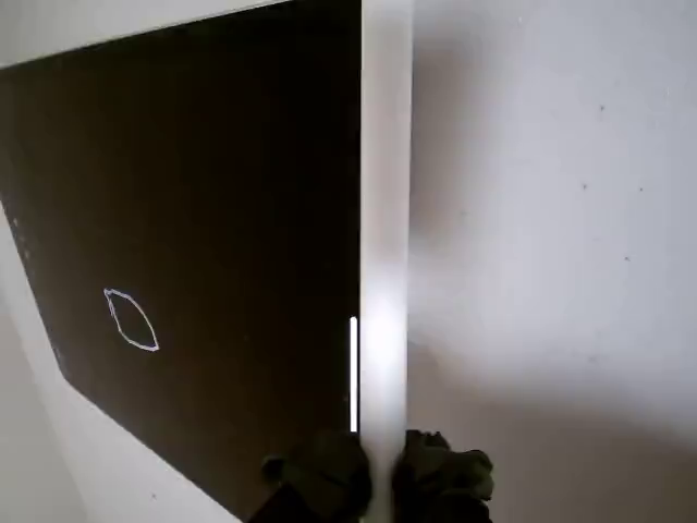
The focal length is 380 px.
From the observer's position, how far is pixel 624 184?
0.191 feet

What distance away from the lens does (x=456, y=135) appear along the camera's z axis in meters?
0.07

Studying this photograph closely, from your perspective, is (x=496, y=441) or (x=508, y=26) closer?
(x=508, y=26)

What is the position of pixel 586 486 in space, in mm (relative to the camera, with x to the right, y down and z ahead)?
(56, 42, 78)

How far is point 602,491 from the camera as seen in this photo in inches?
3.02

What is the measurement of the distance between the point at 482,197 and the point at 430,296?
2.4 cm

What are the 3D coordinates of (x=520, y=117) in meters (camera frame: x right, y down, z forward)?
(0.034, -0.028, 0.064)

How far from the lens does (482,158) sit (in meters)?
0.07

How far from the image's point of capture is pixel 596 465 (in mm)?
76

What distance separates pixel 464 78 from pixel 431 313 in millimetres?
47

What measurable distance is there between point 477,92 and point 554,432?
68 mm

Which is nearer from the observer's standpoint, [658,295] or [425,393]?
[658,295]

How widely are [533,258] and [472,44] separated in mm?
39

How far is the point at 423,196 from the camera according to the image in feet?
0.26

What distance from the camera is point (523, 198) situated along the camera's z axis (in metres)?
0.07

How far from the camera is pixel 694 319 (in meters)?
0.06

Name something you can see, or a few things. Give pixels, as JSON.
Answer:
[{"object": "apple pencil", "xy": [383, 218]}]
